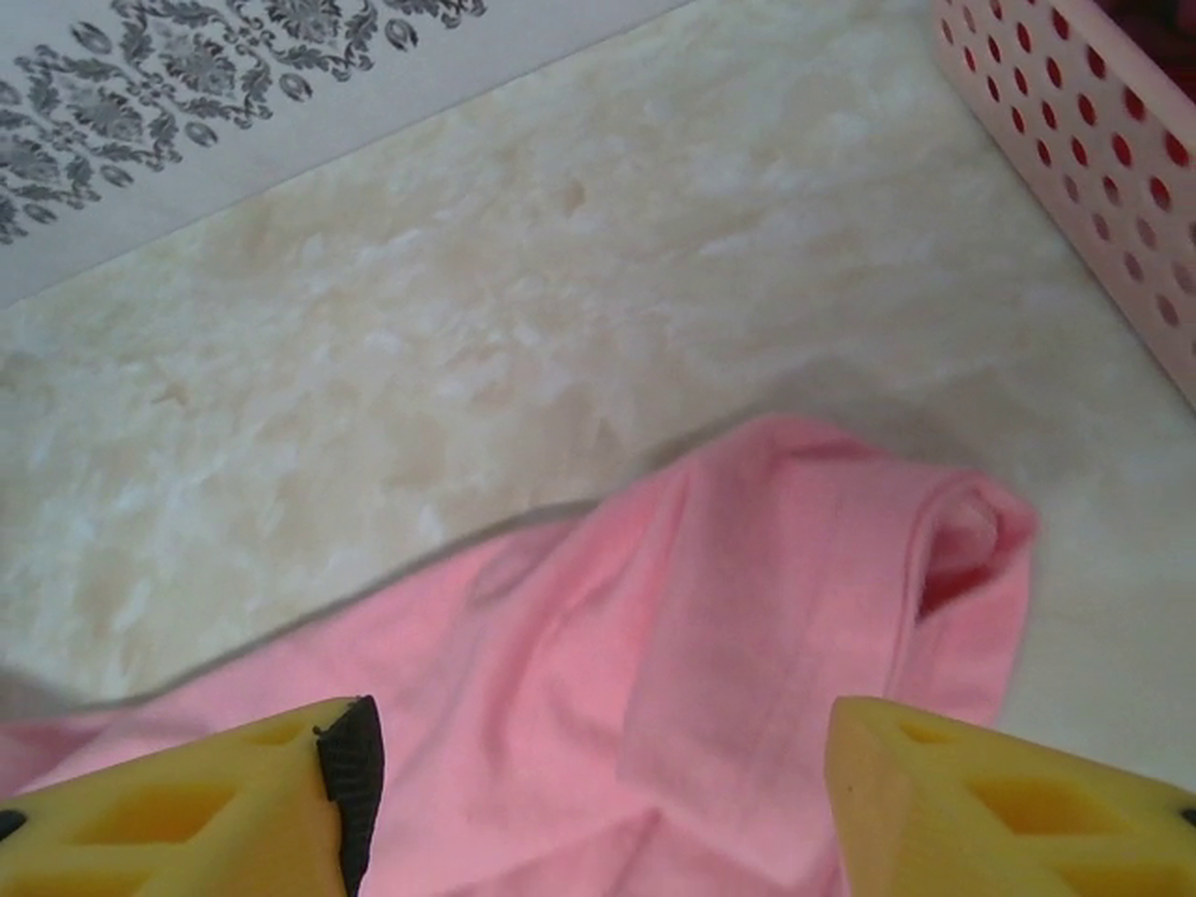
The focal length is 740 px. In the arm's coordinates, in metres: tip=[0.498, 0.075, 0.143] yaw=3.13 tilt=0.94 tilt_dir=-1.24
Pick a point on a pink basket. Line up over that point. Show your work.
Pink basket: pixel (1084, 169)
Where the gripper would land: (759, 753)
Error right in the picture ≈ 0.097 m
Error up in the picture ≈ 0.137 m
Picture right, in the arm's axes = (cos(yaw), sin(yaw)) = (cos(3.13), sin(3.13)) = (-1.000, 0.012)
Picture up, in the arm's axes = (-sin(yaw), cos(yaw)) = (-0.012, -1.000)
Move = error right * picture right + error up * picture up = 0.097 * (-1.000, 0.012) + 0.137 * (-0.012, -1.000) = (-0.099, -0.136) m
Target = tip + move = (0.498, 0.075) + (-0.099, -0.136) = (0.399, -0.061) m
Distance to move = sqrt((-0.099)^2 + (-0.136)^2) = 0.168 m
Lined up already (within 0.02 m)? 0.168 >= 0.02, so no
